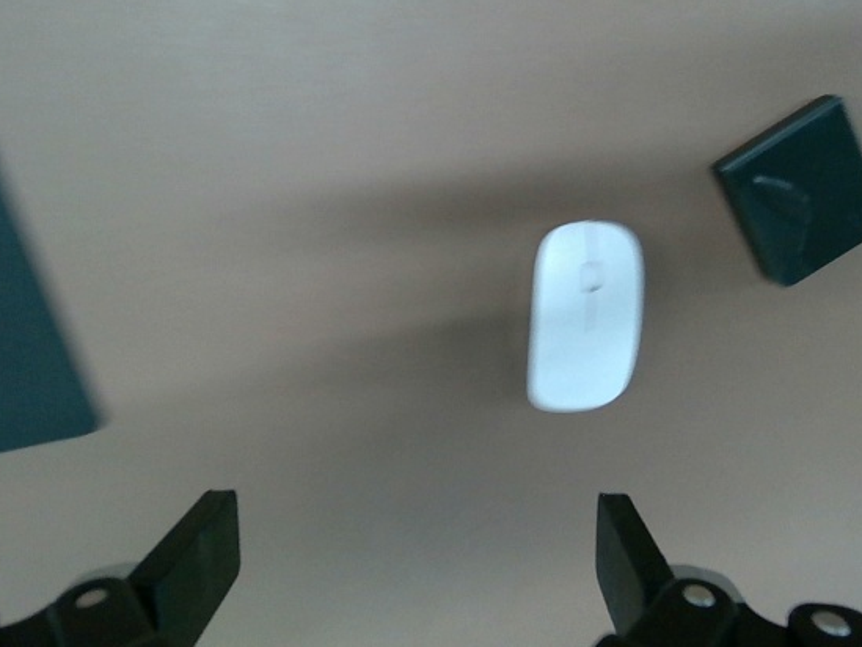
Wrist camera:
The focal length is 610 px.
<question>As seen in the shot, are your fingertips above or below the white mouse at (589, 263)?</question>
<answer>below</answer>
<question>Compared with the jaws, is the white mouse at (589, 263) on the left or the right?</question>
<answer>right</answer>
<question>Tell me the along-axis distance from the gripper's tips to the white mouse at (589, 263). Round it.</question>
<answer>7 in</answer>
